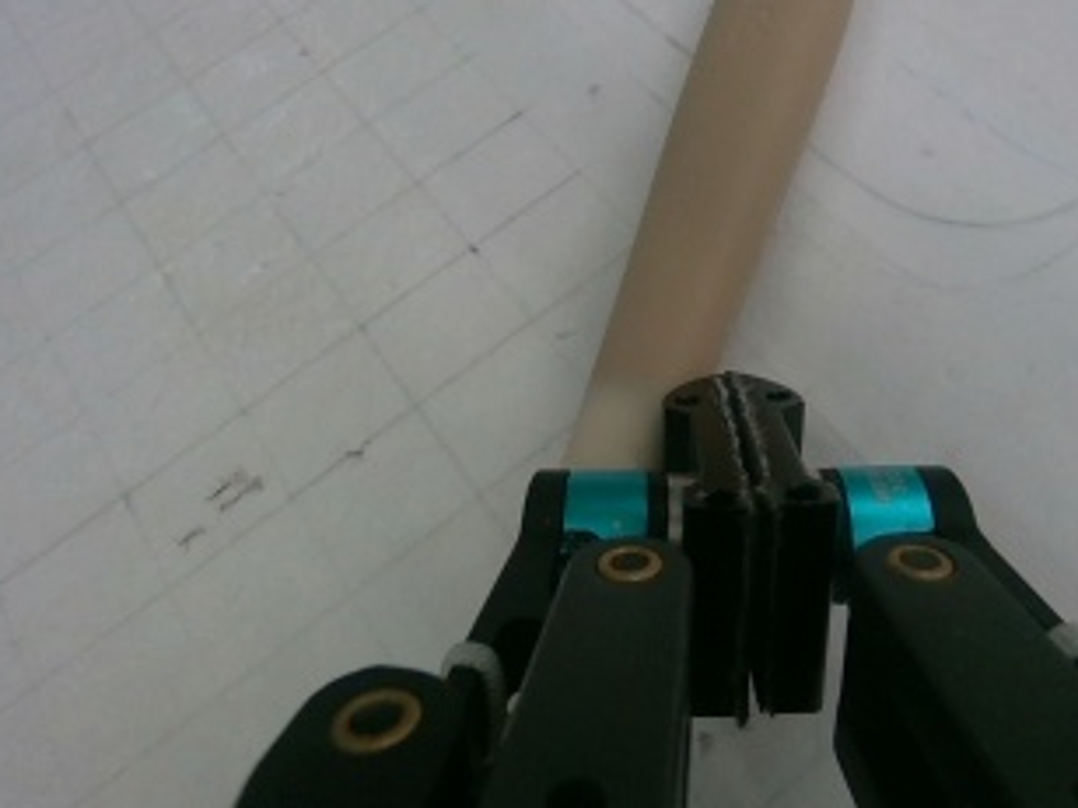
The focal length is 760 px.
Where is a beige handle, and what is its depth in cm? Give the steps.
Pixel: (775, 36)
Edges: (644, 209), (760, 248)
Span in the image = √((760 − 644)² + (248 − 209)²) = 122 px
True span ≈ 1.6 cm
Distance from the camera = focal length × true span / span in the image = 760 × 1.6 / 122 = 10.0 cm
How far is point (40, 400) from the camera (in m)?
0.13
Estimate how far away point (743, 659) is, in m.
0.07
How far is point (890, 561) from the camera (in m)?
0.07
